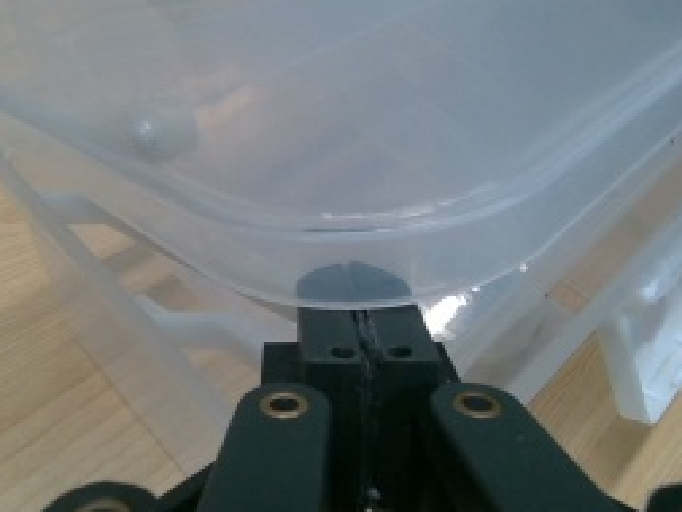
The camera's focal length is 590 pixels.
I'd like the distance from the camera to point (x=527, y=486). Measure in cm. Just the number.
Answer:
5.9
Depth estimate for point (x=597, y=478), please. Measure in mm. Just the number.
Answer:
255
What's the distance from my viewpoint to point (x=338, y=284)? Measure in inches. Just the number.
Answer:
3.8
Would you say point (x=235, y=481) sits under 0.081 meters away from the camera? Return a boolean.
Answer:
True
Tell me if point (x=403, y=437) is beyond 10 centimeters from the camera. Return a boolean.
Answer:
False
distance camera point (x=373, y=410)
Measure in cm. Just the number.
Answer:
8.3
